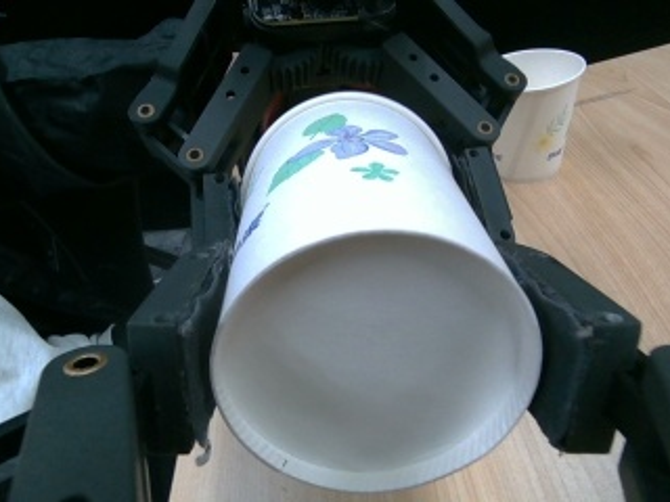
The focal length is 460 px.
I'd like the distance from the camera to the spot at pixel (486, 477). I need it in mm. Just the number. Answer: 207
What's the depth to the spot at pixel (629, 329)? I need it in mm. Just the number. Answer: 70
Does the spot at pixel (264, 277) appear deeper in the image than the spot at pixel (279, 103)? Answer: no
Which object has the greater depth, the spot at pixel (574, 212) or the spot at pixel (197, 178)? Answer: spot at pixel (574, 212)
distance the spot at pixel (319, 362) and the spot at pixel (197, 178)
I need it in mm. Just the number. Answer: 81
Between the spot at pixel (486, 477) and the spot at pixel (629, 329), what's the distance? I need it in mm. Just the number. Answer: 166
From the camera, how far is the spot at pixel (319, 362)? I need it in mm. Just the number. Answer: 75
How much distance lies between the spot at pixel (264, 277) and the spot at pixel (574, 212), point to point? I need it in mm. Just the number. Answer: 311
